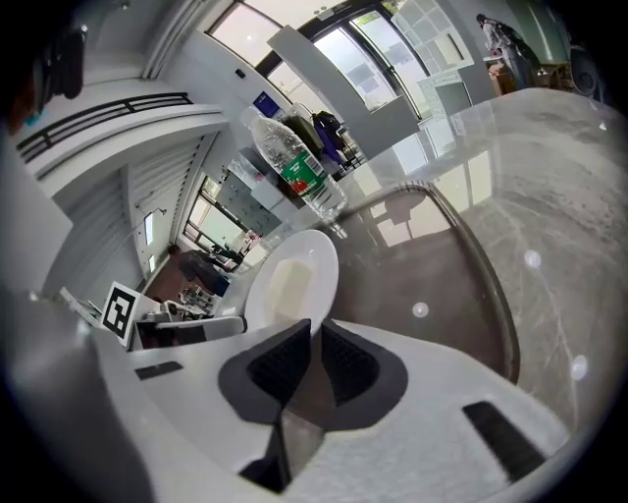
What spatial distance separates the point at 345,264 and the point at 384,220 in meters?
0.074

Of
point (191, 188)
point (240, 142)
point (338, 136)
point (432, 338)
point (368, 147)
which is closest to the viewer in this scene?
point (432, 338)

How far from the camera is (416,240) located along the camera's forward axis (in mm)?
128

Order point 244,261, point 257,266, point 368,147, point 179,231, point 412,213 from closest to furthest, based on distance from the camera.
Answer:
point 412,213
point 257,266
point 244,261
point 368,147
point 179,231

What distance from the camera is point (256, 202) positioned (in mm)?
2847

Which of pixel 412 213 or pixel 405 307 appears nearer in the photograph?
pixel 405 307

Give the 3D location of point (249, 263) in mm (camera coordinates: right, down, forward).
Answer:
(-227, 62, 473)

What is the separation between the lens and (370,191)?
23.8 cm

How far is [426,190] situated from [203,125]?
3107 millimetres

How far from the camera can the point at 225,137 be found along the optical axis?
2315 mm

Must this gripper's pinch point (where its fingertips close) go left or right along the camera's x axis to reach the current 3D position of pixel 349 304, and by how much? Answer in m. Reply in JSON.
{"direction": "right", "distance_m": 0.039}

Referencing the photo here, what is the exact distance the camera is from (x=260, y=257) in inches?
16.64

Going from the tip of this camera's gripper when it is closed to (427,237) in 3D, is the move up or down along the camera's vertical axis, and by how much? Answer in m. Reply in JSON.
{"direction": "up", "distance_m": 0.061}

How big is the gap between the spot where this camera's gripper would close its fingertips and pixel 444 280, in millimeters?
108

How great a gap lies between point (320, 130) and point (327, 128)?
0.118 metres

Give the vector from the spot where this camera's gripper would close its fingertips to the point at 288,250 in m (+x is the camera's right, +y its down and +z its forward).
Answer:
(-0.030, -0.047, 0.088)

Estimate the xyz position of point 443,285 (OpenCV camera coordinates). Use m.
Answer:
(0.094, 0.030, 0.089)

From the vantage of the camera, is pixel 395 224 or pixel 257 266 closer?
pixel 395 224

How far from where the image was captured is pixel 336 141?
2105 mm

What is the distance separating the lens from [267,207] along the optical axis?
2866 mm

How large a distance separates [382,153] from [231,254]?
3.152m

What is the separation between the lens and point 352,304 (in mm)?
134

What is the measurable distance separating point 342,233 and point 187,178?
446.0 cm

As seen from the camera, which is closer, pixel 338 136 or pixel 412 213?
pixel 412 213

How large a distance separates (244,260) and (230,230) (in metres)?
4.499

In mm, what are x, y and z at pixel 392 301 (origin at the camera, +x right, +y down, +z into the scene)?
(63, 46, 110)

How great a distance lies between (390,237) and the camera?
153mm
